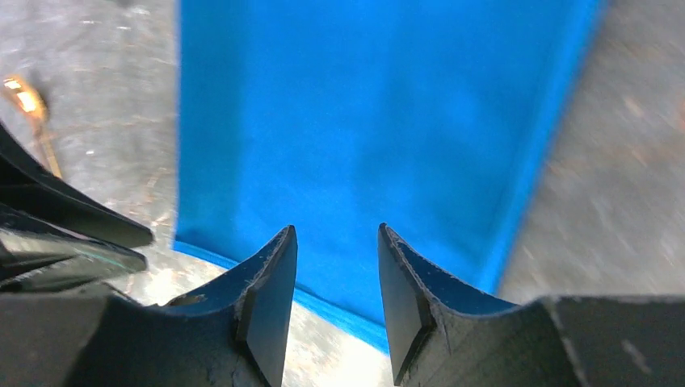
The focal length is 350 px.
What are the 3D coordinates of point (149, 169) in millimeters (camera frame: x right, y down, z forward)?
(-175, -23, 319)

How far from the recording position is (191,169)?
28.5 centimetres

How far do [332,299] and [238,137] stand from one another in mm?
133

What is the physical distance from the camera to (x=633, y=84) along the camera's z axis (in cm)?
14.0

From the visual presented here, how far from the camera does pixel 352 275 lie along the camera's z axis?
227 millimetres

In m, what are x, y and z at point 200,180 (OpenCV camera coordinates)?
(-0.114, -0.012, 0.283)

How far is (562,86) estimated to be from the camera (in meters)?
0.152

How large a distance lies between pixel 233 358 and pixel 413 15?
17.3cm

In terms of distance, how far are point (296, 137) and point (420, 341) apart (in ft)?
0.585

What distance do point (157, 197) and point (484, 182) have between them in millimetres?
284

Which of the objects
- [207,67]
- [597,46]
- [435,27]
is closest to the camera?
[597,46]

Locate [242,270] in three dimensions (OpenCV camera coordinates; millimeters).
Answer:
(-27, 21, 95)

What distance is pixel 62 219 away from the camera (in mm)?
230

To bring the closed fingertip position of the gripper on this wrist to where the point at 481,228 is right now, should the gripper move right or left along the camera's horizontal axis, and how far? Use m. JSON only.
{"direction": "right", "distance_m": 0.075}

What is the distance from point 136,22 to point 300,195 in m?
0.207

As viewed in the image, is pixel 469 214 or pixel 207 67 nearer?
pixel 469 214

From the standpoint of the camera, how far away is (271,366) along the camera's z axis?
91mm

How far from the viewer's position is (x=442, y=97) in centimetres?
17.7

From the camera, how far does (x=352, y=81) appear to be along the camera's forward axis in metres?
0.199

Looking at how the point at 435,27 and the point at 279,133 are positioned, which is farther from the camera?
the point at 279,133

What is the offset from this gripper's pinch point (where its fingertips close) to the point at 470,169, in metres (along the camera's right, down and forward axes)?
(0.068, -0.030, 0.029)

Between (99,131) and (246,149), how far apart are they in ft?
0.662

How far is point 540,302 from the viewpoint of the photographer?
0.034 m

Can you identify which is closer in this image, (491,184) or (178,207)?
(491,184)

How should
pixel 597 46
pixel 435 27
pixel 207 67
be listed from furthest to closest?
pixel 207 67 > pixel 435 27 > pixel 597 46

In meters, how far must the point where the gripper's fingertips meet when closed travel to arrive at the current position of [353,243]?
0.075

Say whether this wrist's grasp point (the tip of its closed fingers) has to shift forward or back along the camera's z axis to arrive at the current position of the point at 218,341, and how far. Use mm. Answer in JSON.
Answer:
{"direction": "back", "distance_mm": 97}
